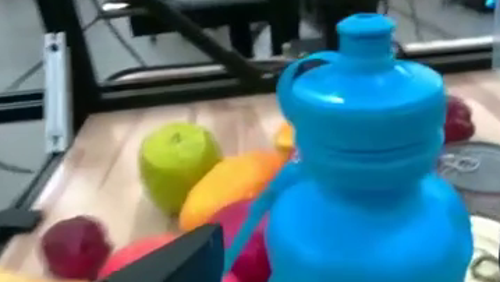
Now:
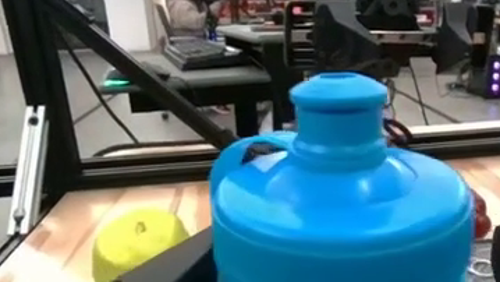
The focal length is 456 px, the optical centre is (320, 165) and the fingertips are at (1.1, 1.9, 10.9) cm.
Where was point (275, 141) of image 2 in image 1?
[323, 58]
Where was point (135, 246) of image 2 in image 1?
[177, 153]
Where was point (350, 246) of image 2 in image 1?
[373, 110]
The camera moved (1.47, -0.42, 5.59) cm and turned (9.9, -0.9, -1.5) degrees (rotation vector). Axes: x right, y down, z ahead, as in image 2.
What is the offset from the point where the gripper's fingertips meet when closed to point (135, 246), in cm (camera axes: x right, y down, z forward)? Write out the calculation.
In image 1: (177, 153)
Lens distortion: small
Corrected for the turn = (177, 153) rotated by (-9.9, 0.9, 1.5) degrees = (183, 228)
Shift in x = 183 - 135 = 48 px
Pixels from centre = 183 - 320 = -137 px
Depth = (focal length * move right - pixels from centre * move ahead) / shift = (456 * 1.47 - (-137) * 5.59) / 48 = (670.32 - (-765.83)) / 48 = 1436.15 / 48 = 29.9 cm
Right of the camera = (x - centre x) * depth / focal length = (135 - 320) * 29.9 / 456 = -12.1 cm
Down from the camera = (y - centre y) * depth / focal length = (246 - 165) * 29.9 / 456 = 5.3 cm
Offset = (right, down, depth) - fingertips = (-12.1, 5.3, 29.9) - (1.1, 1.9, 10.9) = (-13.2, 3.4, 19.0) cm
Between the fingers? no
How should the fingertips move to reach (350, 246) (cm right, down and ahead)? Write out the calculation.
In image 1: (373, 110)
Lens distortion: small
Corrected for the turn = (373, 110) rotated by (-9.9, 0.9, 1.5) degrees = (380, 191)
Shift in y = 191 - 246 = -55 px
Pixels from centre = 191 - 165 = 26 px
Depth = (focal length * move down - pixels from centre * move ahead) / shift = (456 * (-0.42) - 26 * 5.59) / (-55) = (-191.52 - 145.34) / (-55) = -336.86 / (-55) = 6.1 cm
Right of the camera = (x - centre x) * depth / focal length = (350 - 320) * 6.1 / 456 = 0.4 cm
Down from the camera = (y - centre y) * depth / focal length = (246 - 165) * 6.1 / 456 = 1.1 cm
Offset = (right, down, depth) - fingertips = (0.4, 1.1, 6.1) - (1.1, 1.9, 10.9) = (-0.7, -0.8, -4.8) cm
Between the fingers? no
